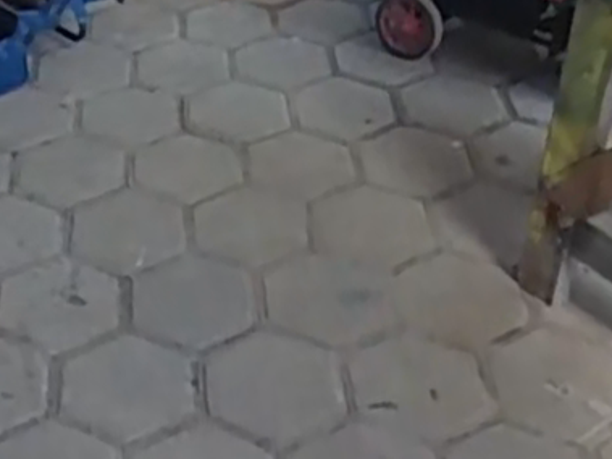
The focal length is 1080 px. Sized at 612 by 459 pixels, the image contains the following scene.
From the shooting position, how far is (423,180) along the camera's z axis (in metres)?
1.902

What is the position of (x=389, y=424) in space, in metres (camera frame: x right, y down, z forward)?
(0.109, 0.257, 1.454)

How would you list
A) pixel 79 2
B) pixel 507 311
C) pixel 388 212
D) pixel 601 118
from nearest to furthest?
pixel 601 118
pixel 507 311
pixel 388 212
pixel 79 2

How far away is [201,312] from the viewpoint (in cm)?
158.2

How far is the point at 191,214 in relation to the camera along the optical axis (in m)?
1.753

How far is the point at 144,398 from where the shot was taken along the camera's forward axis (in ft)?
4.819

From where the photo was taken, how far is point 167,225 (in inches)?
68.96

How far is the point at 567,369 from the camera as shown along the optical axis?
1.567 metres

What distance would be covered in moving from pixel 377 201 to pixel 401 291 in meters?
0.222

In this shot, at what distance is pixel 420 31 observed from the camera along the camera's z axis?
2.184 meters

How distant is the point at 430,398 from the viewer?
1495 mm

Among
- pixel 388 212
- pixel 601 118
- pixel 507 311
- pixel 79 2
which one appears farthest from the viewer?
pixel 79 2

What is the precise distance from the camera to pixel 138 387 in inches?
58.50

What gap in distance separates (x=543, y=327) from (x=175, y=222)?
59.0 centimetres

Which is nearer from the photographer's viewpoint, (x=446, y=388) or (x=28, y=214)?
(x=446, y=388)

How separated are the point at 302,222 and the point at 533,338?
1.320ft

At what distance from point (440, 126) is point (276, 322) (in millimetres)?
585

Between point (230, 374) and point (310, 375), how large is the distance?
0.113 metres

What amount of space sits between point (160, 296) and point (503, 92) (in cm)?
83.5

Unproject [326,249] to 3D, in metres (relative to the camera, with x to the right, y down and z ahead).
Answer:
(0.032, 0.032, 1.713)

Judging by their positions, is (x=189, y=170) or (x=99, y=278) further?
(x=189, y=170)

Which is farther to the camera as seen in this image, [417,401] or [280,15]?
[280,15]

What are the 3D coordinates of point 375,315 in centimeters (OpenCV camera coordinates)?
(10.1, 12.7, 161.8)
